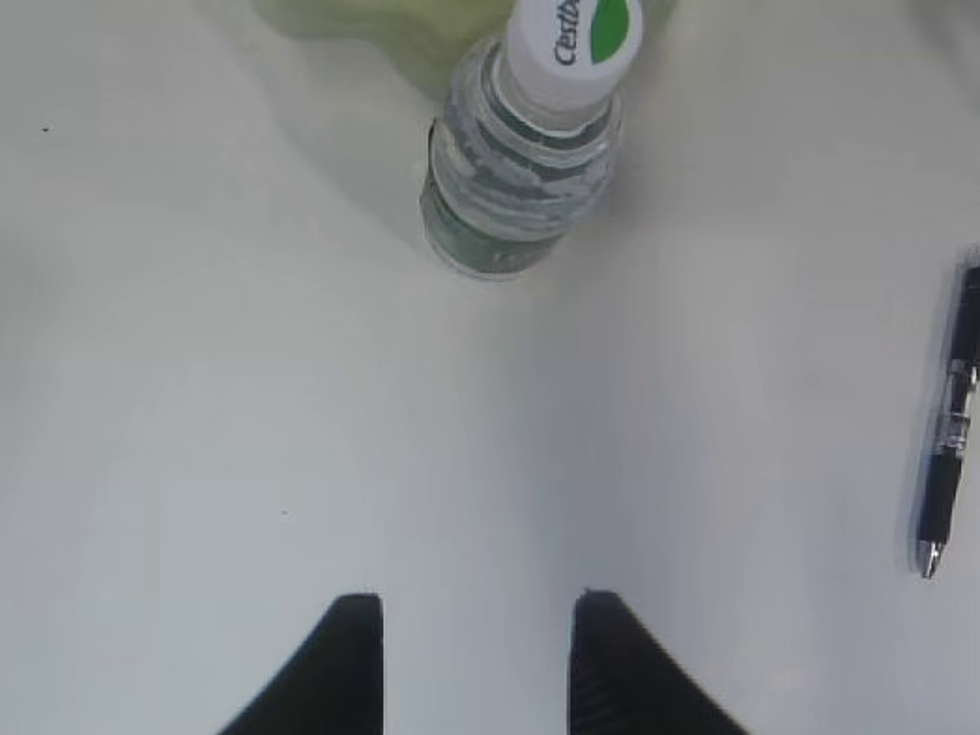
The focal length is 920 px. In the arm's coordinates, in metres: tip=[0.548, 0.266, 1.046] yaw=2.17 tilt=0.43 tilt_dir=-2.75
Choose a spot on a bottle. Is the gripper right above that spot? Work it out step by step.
Bottle: pixel (528, 126)
Where the gripper would land: (408, 536)
Offset right in the picture ≈ 0.027 m
Offset up in the picture ≈ 0.123 m
Picture right, in the arm's axes = (cos(yaw), sin(yaw)) = (cos(2.17), sin(2.17)) = (-0.564, 0.826)
Picture up, in the arm's axes = (-sin(yaw), cos(yaw)) = (-0.826, -0.564)
Move = offset right × picture right + offset up × picture up = 0.027 × (-0.564, 0.826) + 0.123 × (-0.826, -0.564) = (-0.117, -0.047) m
New position = tip + move = (0.548, 0.266) + (-0.117, -0.047) = (0.431, 0.219) m
Distance to move = √((-0.117)² + (-0.047)²) = 0.126 m
Lined up (within 0.02 m)? 0.126 ≥ 0.02, so no
